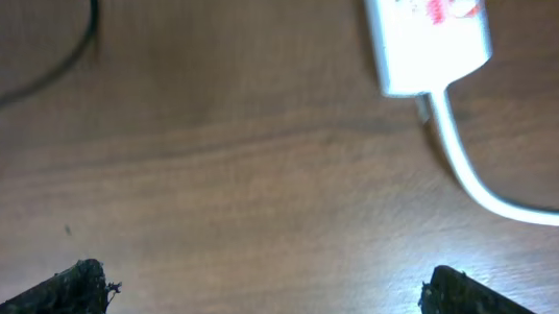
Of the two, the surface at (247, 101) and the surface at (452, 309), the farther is the surface at (247, 101).
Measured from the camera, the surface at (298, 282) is 0.241 m away.
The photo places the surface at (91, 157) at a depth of 0.244 m.
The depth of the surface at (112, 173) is 0.244 m.
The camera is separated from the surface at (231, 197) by 0.242 m.
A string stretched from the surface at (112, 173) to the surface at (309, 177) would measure 0.144 m.
